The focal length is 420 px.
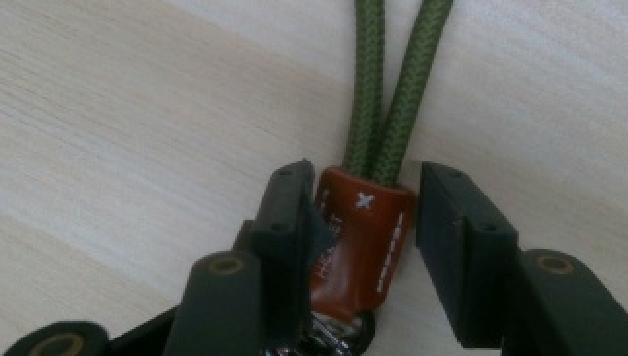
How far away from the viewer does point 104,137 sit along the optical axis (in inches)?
4.94

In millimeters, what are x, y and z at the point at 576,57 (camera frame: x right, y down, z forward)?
(63, -29, 97)

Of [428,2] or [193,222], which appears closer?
[428,2]

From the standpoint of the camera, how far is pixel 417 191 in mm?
105

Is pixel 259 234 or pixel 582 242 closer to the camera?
pixel 259 234

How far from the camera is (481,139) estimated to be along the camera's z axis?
10.6cm

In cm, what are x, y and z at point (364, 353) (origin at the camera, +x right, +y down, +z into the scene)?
(1.4, 5.0, 12.1)

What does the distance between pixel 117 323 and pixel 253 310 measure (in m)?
0.104

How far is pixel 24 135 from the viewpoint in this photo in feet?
0.428

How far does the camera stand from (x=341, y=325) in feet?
0.369

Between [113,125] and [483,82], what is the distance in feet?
0.337

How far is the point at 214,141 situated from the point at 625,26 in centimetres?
10.6

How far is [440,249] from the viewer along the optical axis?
0.080 meters

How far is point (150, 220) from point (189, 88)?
42 mm

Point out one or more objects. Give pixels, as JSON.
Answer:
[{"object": "metal ring", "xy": [325, 355]}]

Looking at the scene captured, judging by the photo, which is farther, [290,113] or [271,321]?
[290,113]

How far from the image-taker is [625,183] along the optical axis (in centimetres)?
10.2

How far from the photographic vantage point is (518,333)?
6.5 cm
